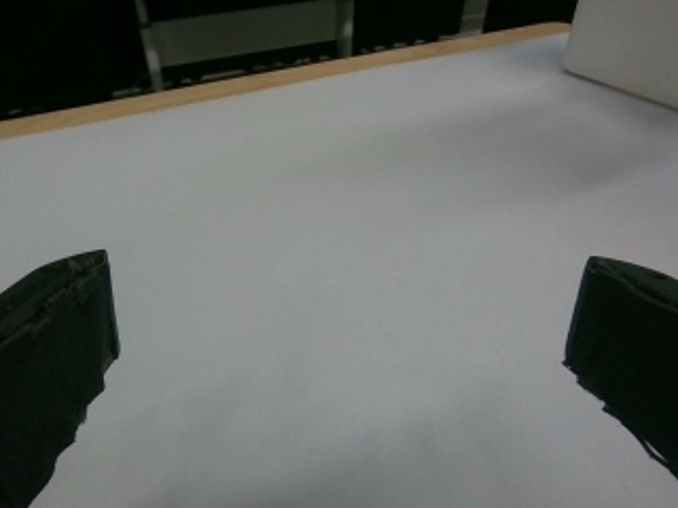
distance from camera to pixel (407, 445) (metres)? 0.165 metres.
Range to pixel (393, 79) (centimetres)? 44.9 centimetres.
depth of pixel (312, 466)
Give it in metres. 0.157 metres.
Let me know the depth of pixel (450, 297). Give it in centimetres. 22.3 centimetres.
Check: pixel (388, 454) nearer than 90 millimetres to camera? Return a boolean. False
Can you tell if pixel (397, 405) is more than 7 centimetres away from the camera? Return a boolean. True
